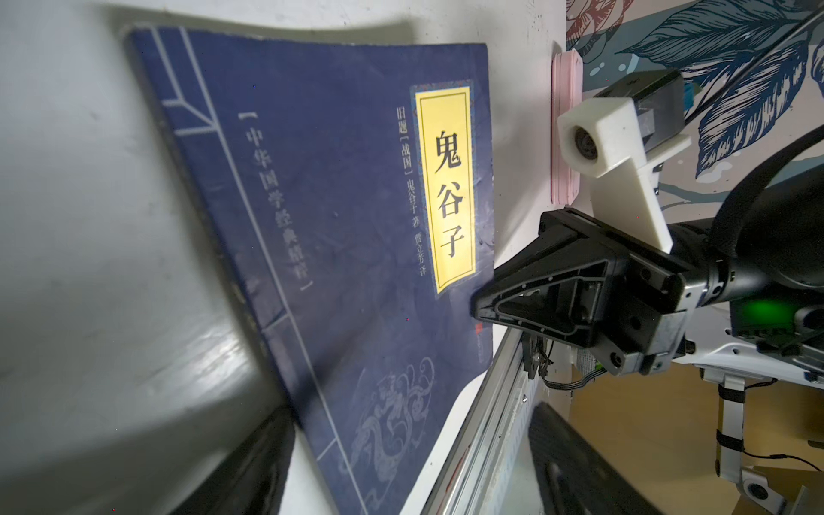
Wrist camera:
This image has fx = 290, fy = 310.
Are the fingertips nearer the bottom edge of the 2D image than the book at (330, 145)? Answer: yes
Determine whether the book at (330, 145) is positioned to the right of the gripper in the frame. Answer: no
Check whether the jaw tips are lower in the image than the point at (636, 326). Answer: yes
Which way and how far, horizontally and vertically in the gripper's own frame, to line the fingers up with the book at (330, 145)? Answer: left: 24 millimeters, up: 75 millimeters
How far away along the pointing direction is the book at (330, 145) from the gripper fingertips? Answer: 34 millimeters
